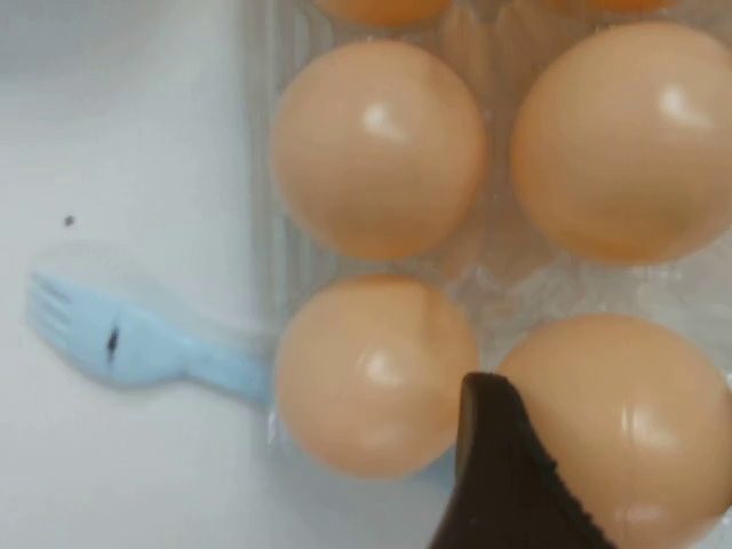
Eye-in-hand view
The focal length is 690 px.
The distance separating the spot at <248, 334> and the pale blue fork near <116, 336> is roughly 4 cm.
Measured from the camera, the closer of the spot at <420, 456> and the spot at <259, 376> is the spot at <420, 456>.
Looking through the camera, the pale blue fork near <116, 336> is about 22 cm away.
